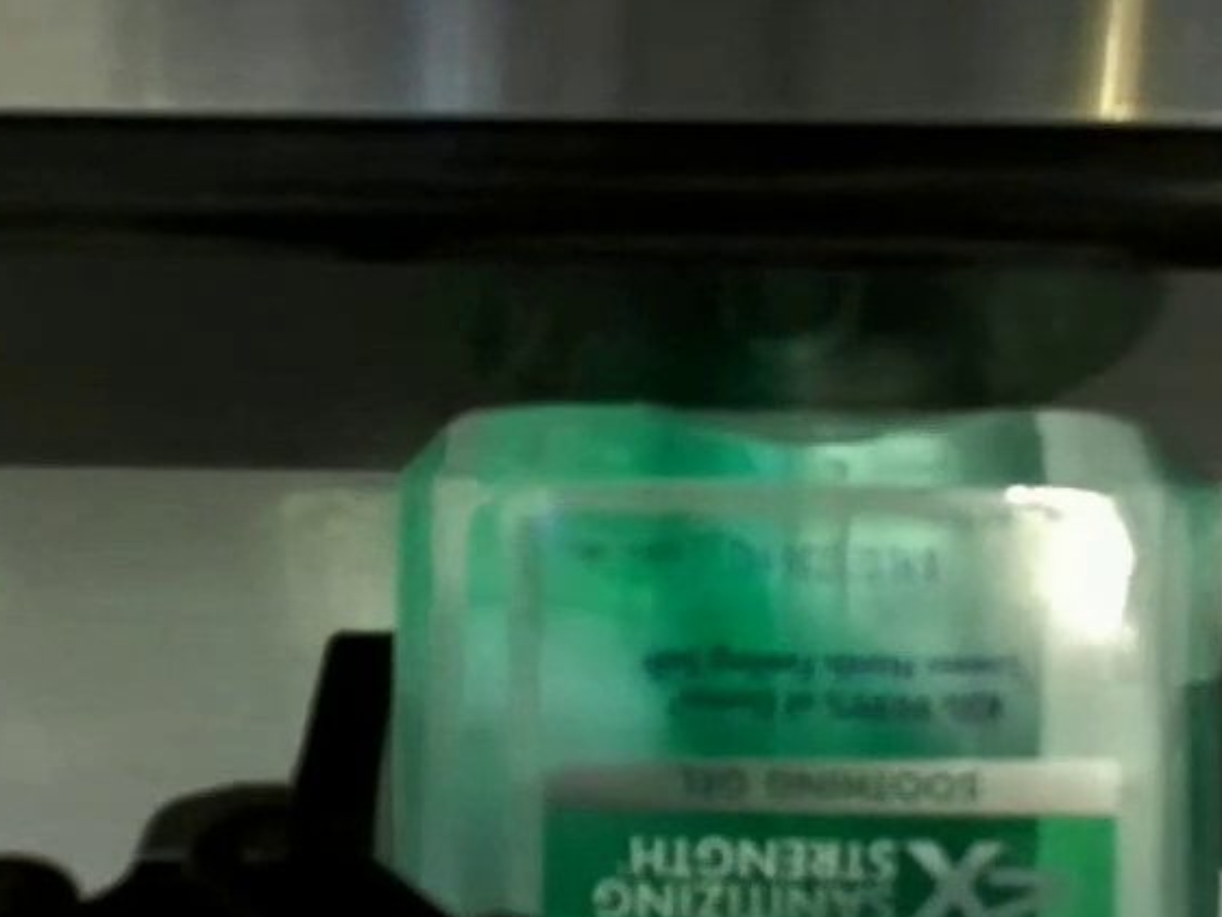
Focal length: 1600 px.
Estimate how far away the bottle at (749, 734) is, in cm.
13.6
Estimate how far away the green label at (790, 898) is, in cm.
12.9
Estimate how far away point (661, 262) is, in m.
0.12
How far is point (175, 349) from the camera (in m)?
0.14
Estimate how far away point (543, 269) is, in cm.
12.3
